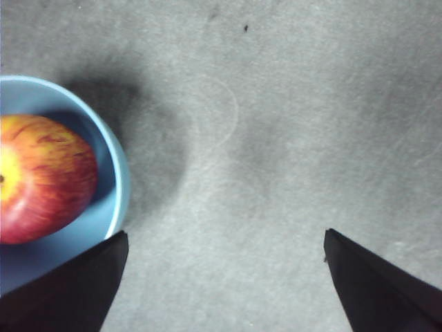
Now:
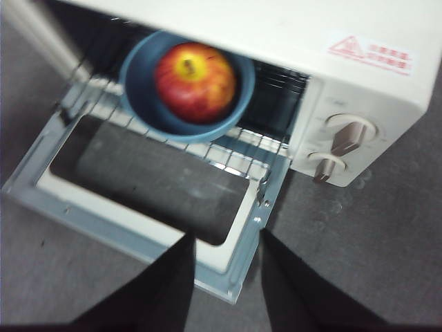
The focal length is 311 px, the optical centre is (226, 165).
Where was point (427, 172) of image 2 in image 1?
out of view
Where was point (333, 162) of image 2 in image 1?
out of view
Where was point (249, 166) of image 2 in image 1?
out of view
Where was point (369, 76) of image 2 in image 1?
out of view
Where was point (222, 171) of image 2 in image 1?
out of view
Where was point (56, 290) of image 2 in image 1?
out of view
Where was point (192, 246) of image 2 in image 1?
on the gripper
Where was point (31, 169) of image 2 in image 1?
out of view
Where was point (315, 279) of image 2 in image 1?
on the gripper
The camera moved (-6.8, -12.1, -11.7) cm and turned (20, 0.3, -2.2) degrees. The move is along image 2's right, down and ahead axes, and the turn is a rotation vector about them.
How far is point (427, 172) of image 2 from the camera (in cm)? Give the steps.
Same point in image 1: out of view, so can't triangulate
Estimated depth ≈ 37.8 cm
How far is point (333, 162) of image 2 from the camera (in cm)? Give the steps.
Same point in image 1: out of view, so can't triangulate
Estimated depth ≈ 29.2 cm
